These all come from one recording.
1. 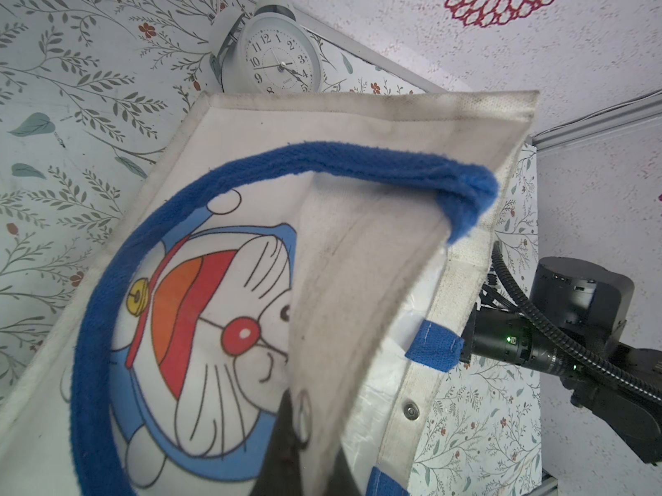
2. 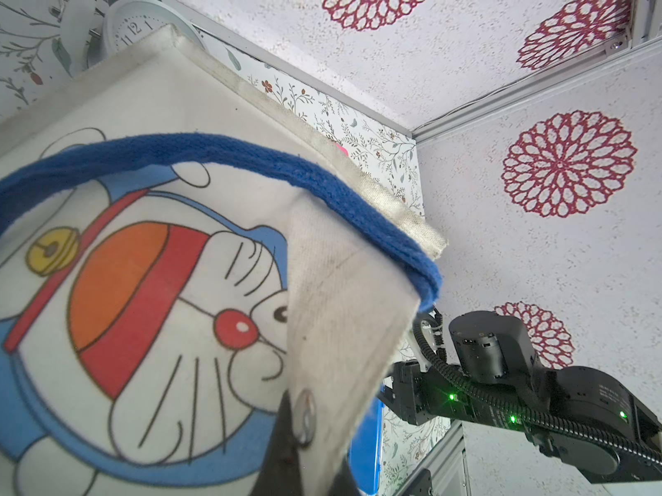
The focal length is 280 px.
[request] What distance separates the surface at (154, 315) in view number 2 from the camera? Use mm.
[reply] 115 mm
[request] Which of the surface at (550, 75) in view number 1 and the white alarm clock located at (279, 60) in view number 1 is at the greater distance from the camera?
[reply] The surface at (550, 75) in view number 1
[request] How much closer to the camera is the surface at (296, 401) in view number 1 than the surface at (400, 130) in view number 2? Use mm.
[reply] 686 mm
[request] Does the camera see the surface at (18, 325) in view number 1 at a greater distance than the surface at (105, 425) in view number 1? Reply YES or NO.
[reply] YES
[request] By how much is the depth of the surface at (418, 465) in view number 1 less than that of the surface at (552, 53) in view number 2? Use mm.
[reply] 142 mm
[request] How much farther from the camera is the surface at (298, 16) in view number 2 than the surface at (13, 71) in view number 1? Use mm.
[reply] 187 mm
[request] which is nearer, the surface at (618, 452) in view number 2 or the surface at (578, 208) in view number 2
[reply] The surface at (618, 452) in view number 2
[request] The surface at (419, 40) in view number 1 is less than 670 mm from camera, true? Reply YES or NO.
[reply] YES
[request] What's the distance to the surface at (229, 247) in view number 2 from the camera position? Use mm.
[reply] 140 mm
